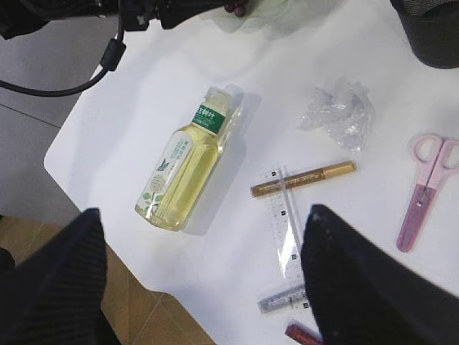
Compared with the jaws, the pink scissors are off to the right.
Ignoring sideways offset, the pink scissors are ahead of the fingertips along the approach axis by twenty-five centimetres.
